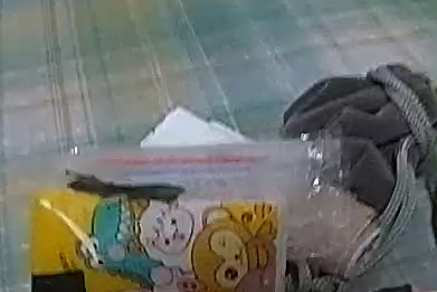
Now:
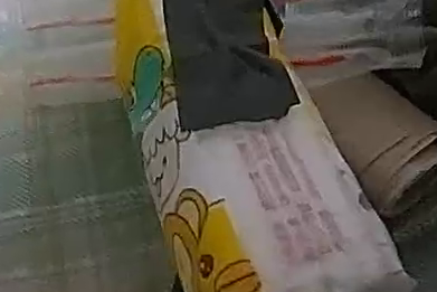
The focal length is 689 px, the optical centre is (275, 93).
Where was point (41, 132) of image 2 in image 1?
hidden
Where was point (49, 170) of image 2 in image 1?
hidden
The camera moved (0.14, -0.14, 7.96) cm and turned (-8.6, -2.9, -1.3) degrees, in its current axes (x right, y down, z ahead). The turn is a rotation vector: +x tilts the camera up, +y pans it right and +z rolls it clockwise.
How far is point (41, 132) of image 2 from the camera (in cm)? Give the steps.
Same point in image 1: hidden, so can't triangulate
Estimated depth ~ 17.5 cm
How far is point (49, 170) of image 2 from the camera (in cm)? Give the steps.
Same point in image 1: hidden, so can't triangulate
Estimated depth ~ 16.7 cm
